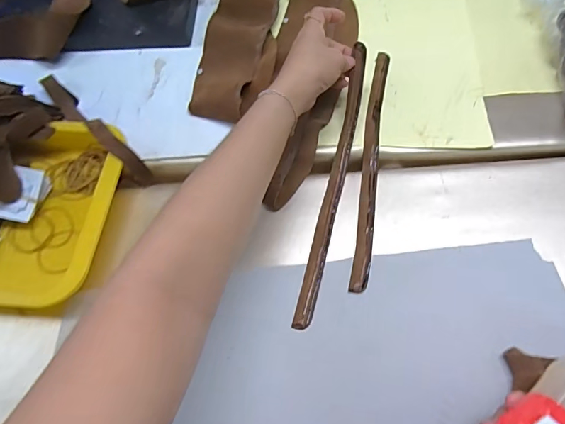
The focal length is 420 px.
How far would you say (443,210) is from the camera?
43.8cm

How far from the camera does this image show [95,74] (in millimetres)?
571

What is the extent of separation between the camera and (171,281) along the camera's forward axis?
27.3 centimetres

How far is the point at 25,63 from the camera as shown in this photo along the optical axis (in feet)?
1.940

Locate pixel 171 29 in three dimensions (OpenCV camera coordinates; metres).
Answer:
(-0.150, -0.250, 0.576)

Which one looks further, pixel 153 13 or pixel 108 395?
pixel 153 13

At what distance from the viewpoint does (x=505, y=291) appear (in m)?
0.388

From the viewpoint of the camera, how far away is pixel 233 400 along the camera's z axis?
38.2 centimetres

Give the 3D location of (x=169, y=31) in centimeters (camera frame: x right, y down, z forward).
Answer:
(-15.2, -24.6, 57.4)

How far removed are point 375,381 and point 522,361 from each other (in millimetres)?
130

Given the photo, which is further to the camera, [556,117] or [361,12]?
[361,12]

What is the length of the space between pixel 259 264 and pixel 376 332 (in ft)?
0.434

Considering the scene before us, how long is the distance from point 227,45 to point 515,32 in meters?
0.394

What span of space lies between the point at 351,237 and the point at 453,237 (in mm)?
107

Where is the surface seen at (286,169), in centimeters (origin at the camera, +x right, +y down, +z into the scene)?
(0.6, -4.8, 47.3)

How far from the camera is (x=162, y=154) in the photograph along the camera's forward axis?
1.669 feet

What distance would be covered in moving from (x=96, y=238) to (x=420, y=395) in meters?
0.345

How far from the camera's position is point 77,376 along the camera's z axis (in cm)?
22.7

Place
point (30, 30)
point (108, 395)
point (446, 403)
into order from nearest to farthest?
point (108, 395)
point (446, 403)
point (30, 30)

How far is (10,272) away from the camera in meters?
0.473

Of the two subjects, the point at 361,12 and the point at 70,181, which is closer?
the point at 70,181

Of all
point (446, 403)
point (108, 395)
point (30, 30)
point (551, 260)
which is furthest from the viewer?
point (30, 30)

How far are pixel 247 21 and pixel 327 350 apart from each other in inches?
16.53
